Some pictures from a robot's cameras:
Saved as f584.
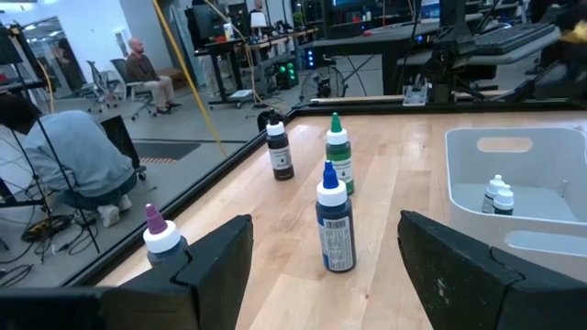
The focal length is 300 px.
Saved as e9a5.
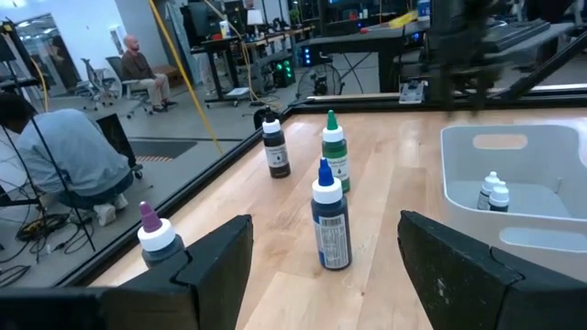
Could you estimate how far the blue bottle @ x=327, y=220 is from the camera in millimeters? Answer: 277
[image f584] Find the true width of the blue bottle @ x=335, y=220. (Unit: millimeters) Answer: 35
